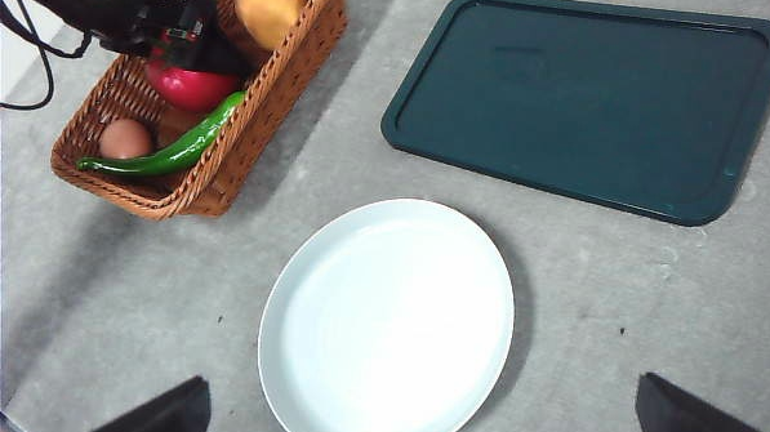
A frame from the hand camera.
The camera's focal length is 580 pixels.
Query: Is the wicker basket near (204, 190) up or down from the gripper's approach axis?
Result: You'd move down.
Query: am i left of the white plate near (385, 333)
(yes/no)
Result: No.
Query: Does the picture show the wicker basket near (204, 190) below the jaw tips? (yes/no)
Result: No.
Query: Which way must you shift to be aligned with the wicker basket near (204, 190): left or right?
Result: Pretty sure it's left.
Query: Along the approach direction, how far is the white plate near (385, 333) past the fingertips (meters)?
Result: About 0.253 m along the axis.
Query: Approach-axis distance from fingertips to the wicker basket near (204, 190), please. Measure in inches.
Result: Roughly 13.7 in.
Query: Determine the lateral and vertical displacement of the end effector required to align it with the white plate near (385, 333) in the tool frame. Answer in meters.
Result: Move the gripper 0.027 m to the left and 0.126 m down.
